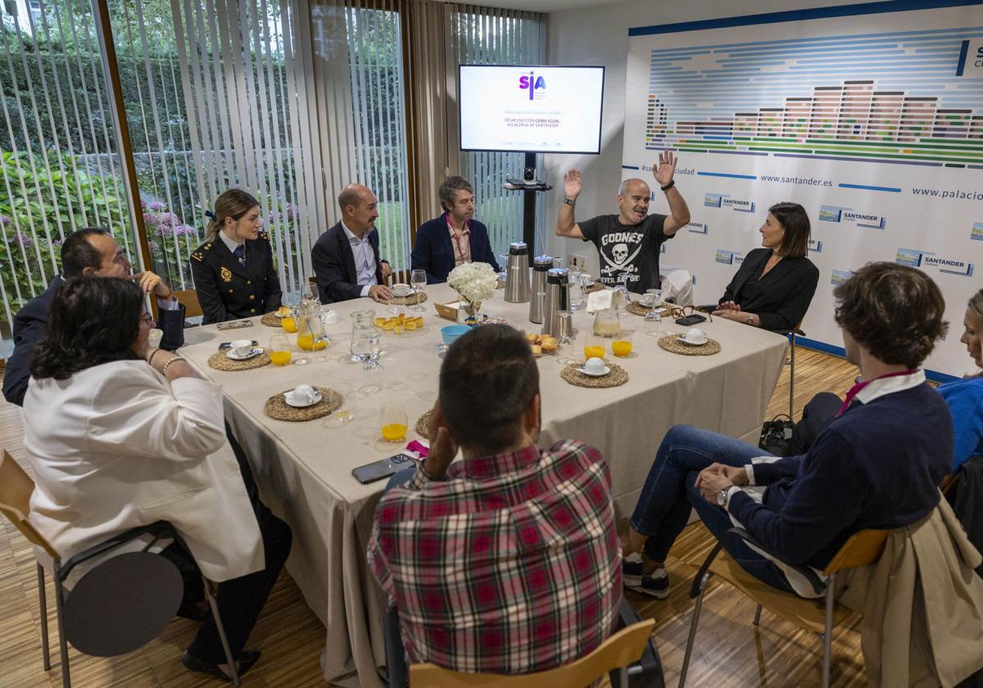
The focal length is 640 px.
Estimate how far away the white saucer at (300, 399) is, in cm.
207.8
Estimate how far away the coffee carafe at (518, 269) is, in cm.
331.8
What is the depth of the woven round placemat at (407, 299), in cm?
331.6
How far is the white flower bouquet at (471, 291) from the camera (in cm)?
271.3
